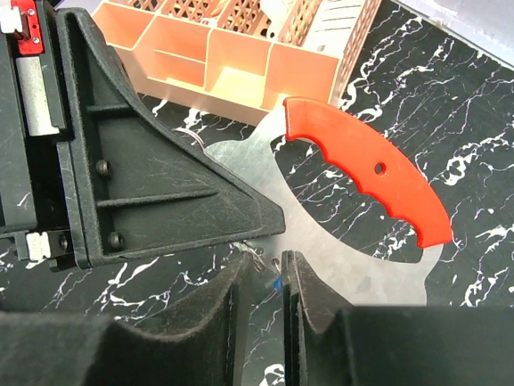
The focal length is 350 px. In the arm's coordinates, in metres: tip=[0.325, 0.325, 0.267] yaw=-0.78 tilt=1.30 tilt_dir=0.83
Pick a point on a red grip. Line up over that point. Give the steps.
Red grip: at (379, 168)
Spot straight below the gripper: (273, 271)
Offset right in the image ≈ 0.055 m
Offset up in the image ≈ 0.051 m
Image right, in the arm's axes = (cos(yaw), sin(yaw)) = (cos(-0.78), sin(-0.78)) = (0.711, -0.703)
Image up, in the arm's axes = (-sin(yaw), cos(yaw)) = (0.703, 0.711)
Move = offset right × image right + offset up × image up = 0.055 × (0.711, -0.703) + 0.051 × (0.703, 0.711) = (0.075, -0.002) m
New position = tip + move = (0.325, 0.325) + (0.075, -0.002) = (0.400, 0.323) m
Length of the move = √(0.075² + (-0.002)²) = 0.075 m
Lined up to begin with (within 0.02 m)? 0.075 ≥ 0.02, so no
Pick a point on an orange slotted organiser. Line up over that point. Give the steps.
Orange slotted organiser: at (220, 67)
Spot straight below the gripper: (273, 271)
Offset right in the image ≈ -0.092 m
Offset up in the image ≈ 0.325 m
Image right, in the arm's axes = (cos(yaw), sin(yaw)) = (cos(-0.78), sin(-0.78)) = (0.711, -0.703)
Image up, in the arm's axes = (-sin(yaw), cos(yaw)) = (0.703, 0.711)
Move = offset right × image right + offset up × image up = -0.092 × (0.711, -0.703) + 0.325 × (0.703, 0.711) = (0.163, 0.296) m
New position = tip + move = (0.325, 0.325) + (0.163, 0.296) = (0.488, 0.621) m
Length of the move = √(0.163² + 0.296²) = 0.338 m
Lined up to begin with (within 0.02 m)? 0.338 ≥ 0.02, so no
